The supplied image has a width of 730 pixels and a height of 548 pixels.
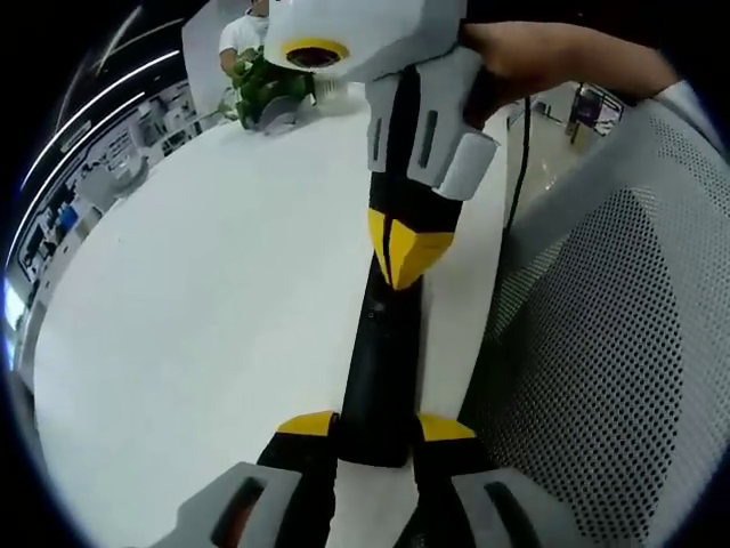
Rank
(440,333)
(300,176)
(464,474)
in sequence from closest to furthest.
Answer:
(464,474), (440,333), (300,176)

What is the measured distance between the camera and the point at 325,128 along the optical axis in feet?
1.347

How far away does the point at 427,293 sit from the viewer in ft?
0.566

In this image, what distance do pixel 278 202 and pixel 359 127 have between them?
288 mm

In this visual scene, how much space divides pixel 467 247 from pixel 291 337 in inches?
6.31

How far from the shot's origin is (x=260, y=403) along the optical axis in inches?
5.05

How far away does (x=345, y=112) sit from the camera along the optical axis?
1.625 feet

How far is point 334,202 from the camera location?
0.787 feet

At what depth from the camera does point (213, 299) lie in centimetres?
17.3

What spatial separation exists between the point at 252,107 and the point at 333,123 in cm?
23.0

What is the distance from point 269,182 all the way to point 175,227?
157mm

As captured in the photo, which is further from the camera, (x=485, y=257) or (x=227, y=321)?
(x=485, y=257)

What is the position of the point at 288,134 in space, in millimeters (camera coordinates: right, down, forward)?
(-194, -343, 411)

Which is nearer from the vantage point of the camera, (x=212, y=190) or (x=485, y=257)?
(x=485, y=257)

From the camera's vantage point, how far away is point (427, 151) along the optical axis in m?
0.092

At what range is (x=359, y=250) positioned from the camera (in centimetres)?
19.9

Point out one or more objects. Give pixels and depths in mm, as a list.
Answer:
- white table (217, 285): 181 mm
- long black remote control (380, 343): 133 mm

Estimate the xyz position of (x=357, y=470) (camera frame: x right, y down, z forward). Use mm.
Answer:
(-11, 97, 106)
